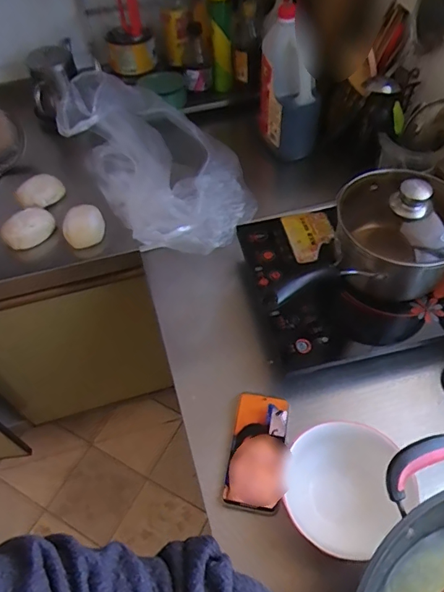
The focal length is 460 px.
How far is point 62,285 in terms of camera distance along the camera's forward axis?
2.920 ft

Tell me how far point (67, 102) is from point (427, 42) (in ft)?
2.072

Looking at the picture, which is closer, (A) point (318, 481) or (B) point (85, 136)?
(A) point (318, 481)

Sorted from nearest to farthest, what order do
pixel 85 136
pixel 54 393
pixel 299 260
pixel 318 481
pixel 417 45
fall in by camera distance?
pixel 318 481 → pixel 299 260 → pixel 417 45 → pixel 85 136 → pixel 54 393

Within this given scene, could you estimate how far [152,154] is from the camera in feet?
2.428

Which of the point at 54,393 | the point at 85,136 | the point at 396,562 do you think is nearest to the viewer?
the point at 396,562

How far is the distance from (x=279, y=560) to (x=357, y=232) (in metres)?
0.481

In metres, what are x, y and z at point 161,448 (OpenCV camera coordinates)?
(-0.184, 0.461, 1.380)

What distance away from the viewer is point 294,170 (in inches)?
40.35

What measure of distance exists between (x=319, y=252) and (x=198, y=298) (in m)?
0.226

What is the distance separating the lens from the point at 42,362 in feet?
3.722

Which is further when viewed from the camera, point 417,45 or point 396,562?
point 417,45

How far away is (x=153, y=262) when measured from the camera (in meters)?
0.835

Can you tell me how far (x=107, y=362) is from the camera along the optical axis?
122.7cm

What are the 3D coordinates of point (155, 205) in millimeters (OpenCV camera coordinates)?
(-108, -147, 742)

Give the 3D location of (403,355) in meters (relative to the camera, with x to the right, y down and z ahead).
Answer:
(0.273, 0.089, 0.687)

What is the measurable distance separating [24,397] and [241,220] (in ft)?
2.718

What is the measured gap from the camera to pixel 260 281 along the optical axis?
69.9cm

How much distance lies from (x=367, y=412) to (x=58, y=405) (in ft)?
3.042

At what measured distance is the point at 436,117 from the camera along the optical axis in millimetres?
753

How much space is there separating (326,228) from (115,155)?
419 millimetres

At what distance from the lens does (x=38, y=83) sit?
925mm

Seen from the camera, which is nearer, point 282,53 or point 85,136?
point 282,53
